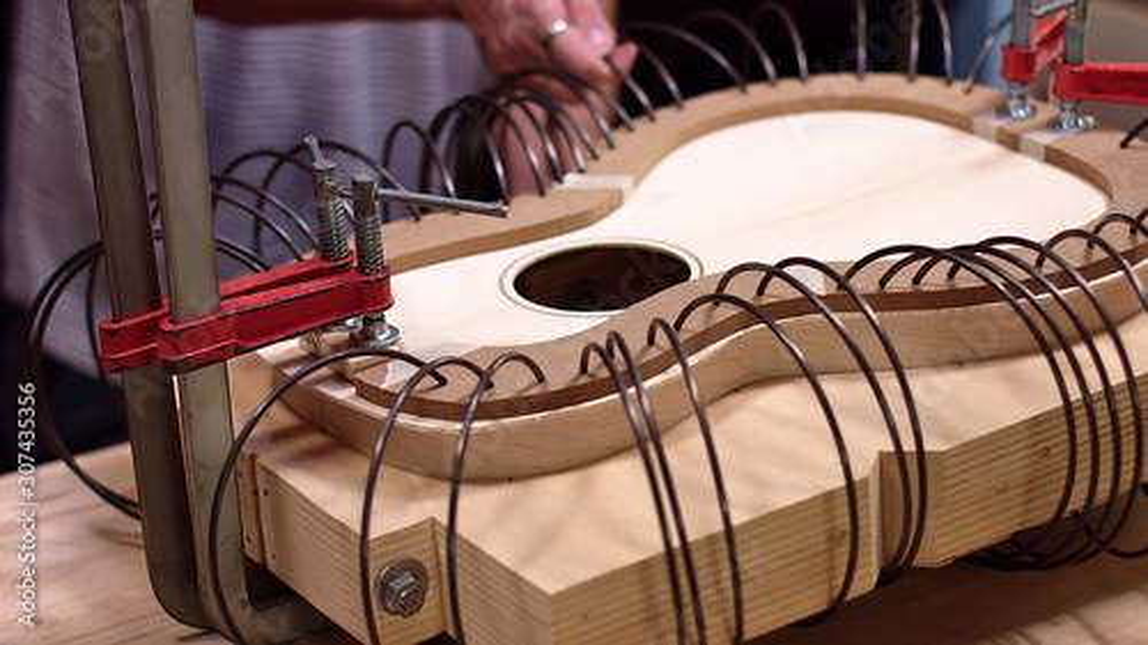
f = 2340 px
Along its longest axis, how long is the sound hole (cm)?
8.3

